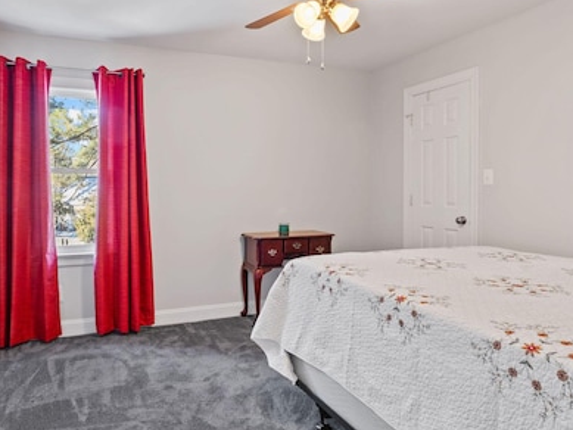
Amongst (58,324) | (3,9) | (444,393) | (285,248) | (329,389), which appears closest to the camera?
(444,393)

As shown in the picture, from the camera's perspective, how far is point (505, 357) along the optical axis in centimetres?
121

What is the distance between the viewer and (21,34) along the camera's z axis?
3.02 meters

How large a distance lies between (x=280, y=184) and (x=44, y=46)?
7.55 ft

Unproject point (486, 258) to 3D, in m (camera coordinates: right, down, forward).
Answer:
(1.05, 0.23, 2.52)

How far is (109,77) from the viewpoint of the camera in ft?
10.7

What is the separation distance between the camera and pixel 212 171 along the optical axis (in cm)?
379

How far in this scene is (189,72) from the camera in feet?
11.9

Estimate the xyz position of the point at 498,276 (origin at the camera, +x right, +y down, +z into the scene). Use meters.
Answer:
(0.89, 0.26, 2.03)

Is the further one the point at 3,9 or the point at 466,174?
the point at 466,174

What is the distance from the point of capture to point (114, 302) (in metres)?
3.36

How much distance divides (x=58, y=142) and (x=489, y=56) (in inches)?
132

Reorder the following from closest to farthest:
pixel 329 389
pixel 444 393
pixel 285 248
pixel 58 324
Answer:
pixel 444 393, pixel 329 389, pixel 58 324, pixel 285 248

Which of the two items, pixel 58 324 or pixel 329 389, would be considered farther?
pixel 58 324

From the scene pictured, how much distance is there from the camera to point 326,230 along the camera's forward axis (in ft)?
14.3

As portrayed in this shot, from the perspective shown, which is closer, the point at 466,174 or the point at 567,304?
the point at 567,304

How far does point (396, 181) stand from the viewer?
4.23 m

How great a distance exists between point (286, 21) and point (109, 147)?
1632 mm

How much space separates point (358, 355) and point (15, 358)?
237cm

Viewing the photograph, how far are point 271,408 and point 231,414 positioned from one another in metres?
0.21

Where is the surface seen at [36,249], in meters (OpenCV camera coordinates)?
(-1.87, 0.26, 3.05)

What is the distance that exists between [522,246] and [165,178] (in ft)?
8.77

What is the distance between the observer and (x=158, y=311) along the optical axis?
3609 mm
